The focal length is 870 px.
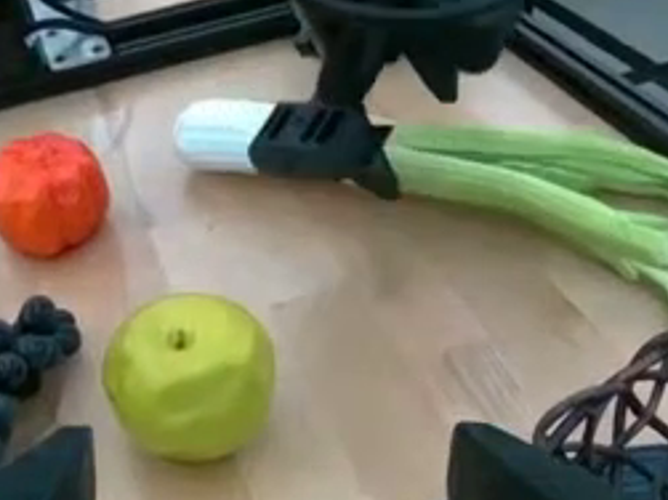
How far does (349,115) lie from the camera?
1.421 feet

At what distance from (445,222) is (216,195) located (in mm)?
141

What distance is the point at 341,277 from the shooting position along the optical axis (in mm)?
473

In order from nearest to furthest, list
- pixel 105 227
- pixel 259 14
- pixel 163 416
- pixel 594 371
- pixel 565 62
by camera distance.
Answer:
1. pixel 163 416
2. pixel 594 371
3. pixel 105 227
4. pixel 565 62
5. pixel 259 14

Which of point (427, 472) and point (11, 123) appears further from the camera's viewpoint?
point (11, 123)

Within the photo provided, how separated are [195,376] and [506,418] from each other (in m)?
0.142

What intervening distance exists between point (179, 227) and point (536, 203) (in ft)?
0.662

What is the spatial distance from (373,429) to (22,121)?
390 millimetres

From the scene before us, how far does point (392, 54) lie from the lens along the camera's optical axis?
0.449m

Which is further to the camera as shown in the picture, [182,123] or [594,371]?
[182,123]

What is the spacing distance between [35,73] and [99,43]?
57 mm

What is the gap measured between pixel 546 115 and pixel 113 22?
34.8cm

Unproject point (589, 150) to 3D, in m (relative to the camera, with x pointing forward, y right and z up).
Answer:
(0.498, 0.134, 0.053)

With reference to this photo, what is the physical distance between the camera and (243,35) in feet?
2.284

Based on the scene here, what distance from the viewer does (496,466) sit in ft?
0.308

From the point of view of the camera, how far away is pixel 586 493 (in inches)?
3.40

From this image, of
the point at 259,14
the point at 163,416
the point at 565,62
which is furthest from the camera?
the point at 259,14

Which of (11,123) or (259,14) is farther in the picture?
(259,14)

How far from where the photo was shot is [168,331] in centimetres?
35.6

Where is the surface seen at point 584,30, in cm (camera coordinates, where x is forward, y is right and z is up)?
(245.1, 63.9, 57.3)

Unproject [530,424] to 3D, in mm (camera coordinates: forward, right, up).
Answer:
(392, 84, -77)

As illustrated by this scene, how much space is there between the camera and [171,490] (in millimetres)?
366

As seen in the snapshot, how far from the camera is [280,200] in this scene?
1.745 feet
